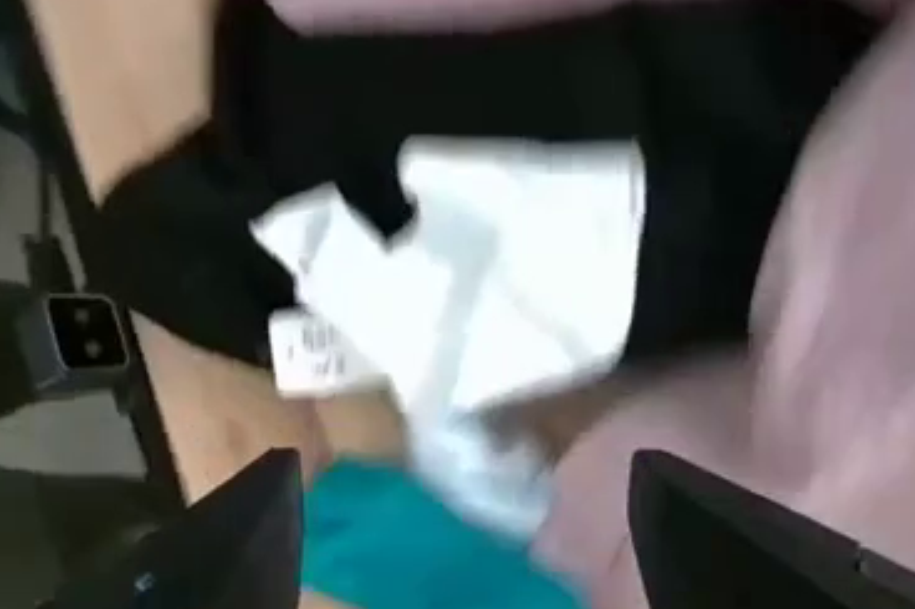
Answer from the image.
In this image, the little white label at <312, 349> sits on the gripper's left.
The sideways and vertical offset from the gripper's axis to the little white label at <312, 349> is 5.1 centimetres left and 6.2 centimetres down.
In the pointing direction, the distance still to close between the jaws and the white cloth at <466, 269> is 17.4 centimetres.
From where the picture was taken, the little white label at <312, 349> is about 33.1 centimetres away.
